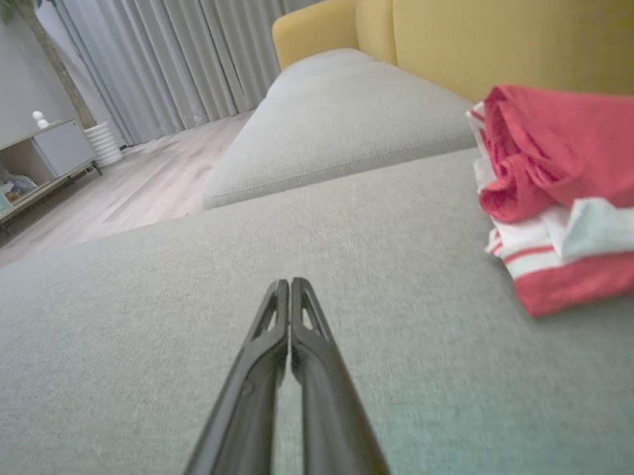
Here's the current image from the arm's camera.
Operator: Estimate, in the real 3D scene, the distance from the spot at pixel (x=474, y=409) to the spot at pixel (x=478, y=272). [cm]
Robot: Approximately 8.5 cm.
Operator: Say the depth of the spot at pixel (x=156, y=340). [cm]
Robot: The spot at pixel (x=156, y=340) sits about 20.9 cm away.
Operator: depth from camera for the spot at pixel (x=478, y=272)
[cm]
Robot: That's 19.9 cm.
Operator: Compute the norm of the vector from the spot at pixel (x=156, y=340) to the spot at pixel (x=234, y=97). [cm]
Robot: Roughly 362.1 cm.
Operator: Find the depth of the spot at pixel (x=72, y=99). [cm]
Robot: 270.8 cm from the camera.
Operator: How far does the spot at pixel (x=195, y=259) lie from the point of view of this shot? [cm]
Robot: Depth: 28.9 cm.
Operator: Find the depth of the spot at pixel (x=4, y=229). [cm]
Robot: It's about 199.3 cm away.
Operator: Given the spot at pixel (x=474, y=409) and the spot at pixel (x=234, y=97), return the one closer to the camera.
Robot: The spot at pixel (x=474, y=409) is closer to the camera.
